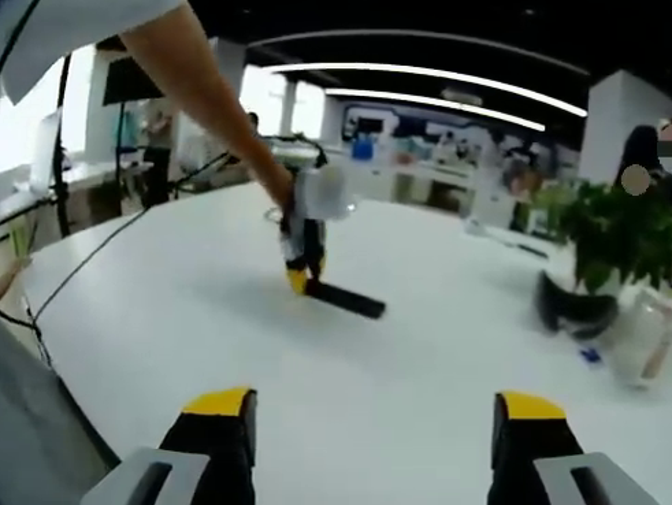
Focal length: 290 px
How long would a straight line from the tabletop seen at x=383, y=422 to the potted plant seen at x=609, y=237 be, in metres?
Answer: Estimated: 0.463 m.
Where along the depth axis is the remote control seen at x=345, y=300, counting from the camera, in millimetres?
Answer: 434 mm.
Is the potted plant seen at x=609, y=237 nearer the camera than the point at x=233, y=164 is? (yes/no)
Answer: Yes.
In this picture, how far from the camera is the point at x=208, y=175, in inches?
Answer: It's roughly 96.5 in from the lens.
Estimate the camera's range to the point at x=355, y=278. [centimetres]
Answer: Looks like 52.4 cm.
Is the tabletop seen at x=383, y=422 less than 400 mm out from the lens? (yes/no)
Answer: Yes.
